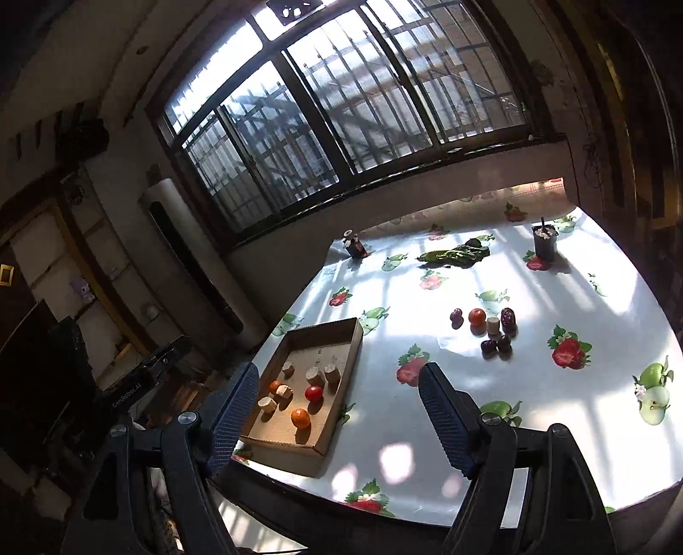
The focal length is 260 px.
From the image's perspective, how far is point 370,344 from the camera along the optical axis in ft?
1.697

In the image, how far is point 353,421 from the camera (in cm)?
38.2

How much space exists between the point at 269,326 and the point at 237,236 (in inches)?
37.67

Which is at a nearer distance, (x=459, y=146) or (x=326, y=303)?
(x=326, y=303)

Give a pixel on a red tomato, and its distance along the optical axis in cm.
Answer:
(313, 394), 43.9 cm

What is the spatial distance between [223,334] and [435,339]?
6.989 feet

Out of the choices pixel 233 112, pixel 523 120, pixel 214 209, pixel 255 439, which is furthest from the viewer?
pixel 214 209

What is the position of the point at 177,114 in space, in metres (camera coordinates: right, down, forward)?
(-1.452, -1.635, 1.621)

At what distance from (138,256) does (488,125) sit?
257.3cm

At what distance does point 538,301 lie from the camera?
37.2cm

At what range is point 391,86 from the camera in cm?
110.8

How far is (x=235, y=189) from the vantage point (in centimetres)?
192.9

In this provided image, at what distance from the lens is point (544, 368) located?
0.910 ft

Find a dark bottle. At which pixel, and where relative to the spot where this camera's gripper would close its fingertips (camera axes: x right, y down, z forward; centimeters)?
[354,246], offset (5.8, -20.2, 76.5)

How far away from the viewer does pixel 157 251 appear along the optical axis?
69.22 inches

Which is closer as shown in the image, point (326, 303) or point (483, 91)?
point (326, 303)

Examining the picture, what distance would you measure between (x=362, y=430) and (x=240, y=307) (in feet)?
6.508

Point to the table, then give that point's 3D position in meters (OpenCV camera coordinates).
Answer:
[427,299], at (0.193, 0.010, 0.543)

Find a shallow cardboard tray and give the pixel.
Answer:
(319,418)

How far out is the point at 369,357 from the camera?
48.8cm

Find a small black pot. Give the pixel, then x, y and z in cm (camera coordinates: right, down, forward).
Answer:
(544, 243), at (43.6, -10.7, 41.7)

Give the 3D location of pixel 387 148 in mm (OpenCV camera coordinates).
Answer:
(303, -879, 1378)
